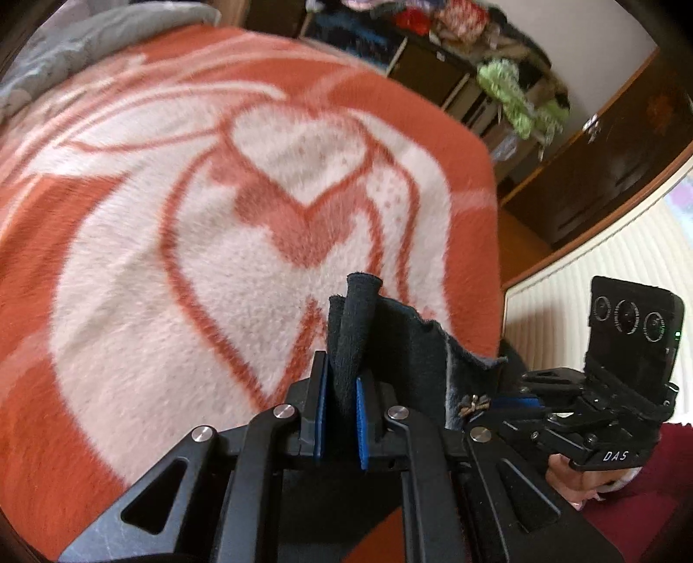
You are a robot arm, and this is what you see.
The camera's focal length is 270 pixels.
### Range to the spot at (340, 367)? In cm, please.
11.2 cm

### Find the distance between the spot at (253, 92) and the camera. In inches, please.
12.7 in

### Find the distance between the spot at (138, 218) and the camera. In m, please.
0.191 m

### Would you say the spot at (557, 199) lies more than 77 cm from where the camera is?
yes

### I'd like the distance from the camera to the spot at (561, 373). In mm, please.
161 mm

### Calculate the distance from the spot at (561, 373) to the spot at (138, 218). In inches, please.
15.7 in

